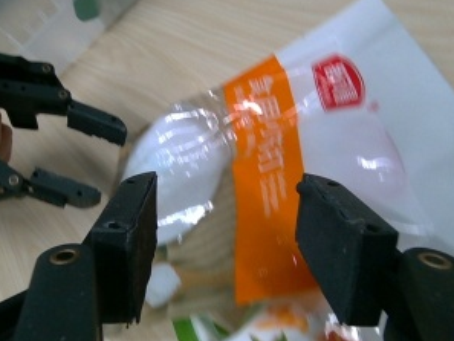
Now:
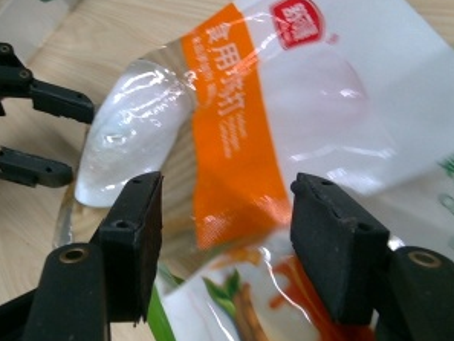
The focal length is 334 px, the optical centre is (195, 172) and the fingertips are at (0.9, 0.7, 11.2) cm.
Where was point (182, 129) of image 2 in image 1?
[222, 180]
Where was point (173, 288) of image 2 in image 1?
out of view
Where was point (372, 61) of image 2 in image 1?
[411, 137]
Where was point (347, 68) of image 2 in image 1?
[387, 138]
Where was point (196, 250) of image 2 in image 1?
[238, 305]
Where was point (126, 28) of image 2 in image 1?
[160, 56]
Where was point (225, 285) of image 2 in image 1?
out of view
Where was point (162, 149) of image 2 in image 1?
[202, 196]
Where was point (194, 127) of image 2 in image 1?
[235, 179]
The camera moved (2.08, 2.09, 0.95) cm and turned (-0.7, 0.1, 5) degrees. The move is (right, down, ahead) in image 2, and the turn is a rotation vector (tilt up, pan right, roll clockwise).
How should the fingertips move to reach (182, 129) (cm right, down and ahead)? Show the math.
In image 1: (222, 180)
Lens distortion: small
Without the rotation = (222, 180) rotated by (0.7, -0.1, -5) degrees = (222, 174)
Disparity in y = 174 - 129 = 45 px
Pixels from centre = 174 - 172 = 2 px
Depth = (focal length * move down - pixels from centre * move ahead) / disparity = (334 * 2.09 - 2 * 0.95) / 45 = (698.06 - 1.9) / 45 = 696.16 / 45 = 15.5 cm
Right of the camera = (x - centre x) * depth / focal length = (182 - 195) * 15.5 / 334 = -0.6 cm
Down from the camera = (y - centre y) * depth / focal length = (129 - 172) * 15.5 / 334 = -2.0 cm
From the fingertips = (right, down, depth) - fingertips = (-0.6, -2.0, 15.5) - (0.9, 0.7, 11.2) = (-1.5, -2.7, 4.3) cm
Would closing now pinch that exact spot? no
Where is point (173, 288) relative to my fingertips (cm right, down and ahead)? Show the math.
In image 1: out of view, so can't triangulate
Depth ~ 12.1 cm
Right of the camera = (x - centre x) * depth / focal length = (173 - 195) * 12.1 / 334 = -0.8 cm
Down from the camera = (y - centre y) * depth / focal length = (288 - 172) * 12.1 / 334 = 4.2 cm
From the fingertips = (right, down, depth) - fingertips = (-0.8, 4.2, 12.1) - (0.9, 0.7, 11.2) = (-1.7, 3.5, 0.9) cm
Would closing now pinch that exact spot? no
